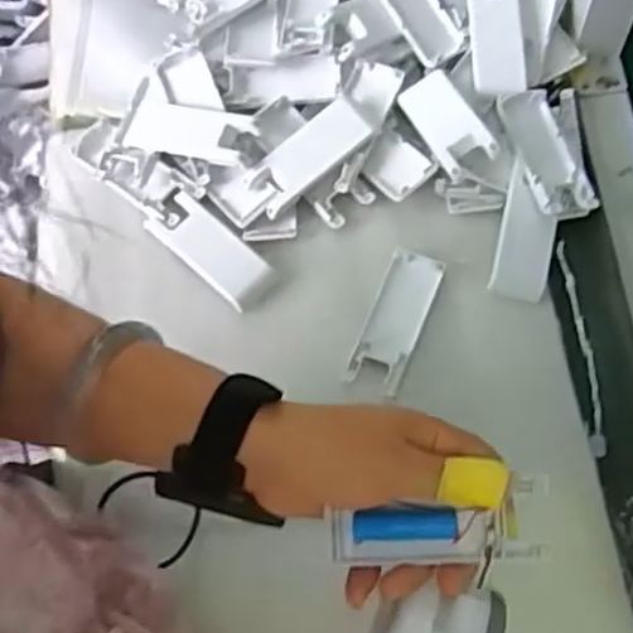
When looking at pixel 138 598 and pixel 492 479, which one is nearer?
pixel 492 479

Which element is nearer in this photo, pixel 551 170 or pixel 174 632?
pixel 174 632

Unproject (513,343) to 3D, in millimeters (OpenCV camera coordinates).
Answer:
(138, 19, 562)

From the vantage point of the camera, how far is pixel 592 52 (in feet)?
2.096

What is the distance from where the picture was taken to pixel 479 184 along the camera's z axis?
59.1cm

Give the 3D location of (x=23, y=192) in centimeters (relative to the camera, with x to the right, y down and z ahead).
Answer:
(-26.7, -11.3, 77.2)

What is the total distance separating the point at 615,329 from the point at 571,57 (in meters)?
0.212

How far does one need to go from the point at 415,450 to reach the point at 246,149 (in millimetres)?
317

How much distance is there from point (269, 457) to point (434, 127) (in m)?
0.308

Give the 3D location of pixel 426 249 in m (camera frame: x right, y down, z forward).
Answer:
(0.082, -0.049, 0.597)

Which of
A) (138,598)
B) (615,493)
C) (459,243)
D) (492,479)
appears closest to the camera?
(492,479)

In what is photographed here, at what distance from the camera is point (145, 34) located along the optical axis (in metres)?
0.671

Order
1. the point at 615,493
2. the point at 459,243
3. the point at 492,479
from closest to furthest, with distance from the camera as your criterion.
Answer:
1. the point at 492,479
2. the point at 615,493
3. the point at 459,243

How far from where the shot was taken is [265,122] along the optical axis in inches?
24.06

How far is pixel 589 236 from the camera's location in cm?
58.4

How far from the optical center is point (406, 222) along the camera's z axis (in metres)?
0.603

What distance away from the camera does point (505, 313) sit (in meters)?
0.567

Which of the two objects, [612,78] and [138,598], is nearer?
[138,598]

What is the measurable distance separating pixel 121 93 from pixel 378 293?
261 millimetres

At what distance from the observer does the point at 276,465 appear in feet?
1.221

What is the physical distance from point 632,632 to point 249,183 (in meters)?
0.398

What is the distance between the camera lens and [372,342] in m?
0.568

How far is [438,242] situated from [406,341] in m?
0.081
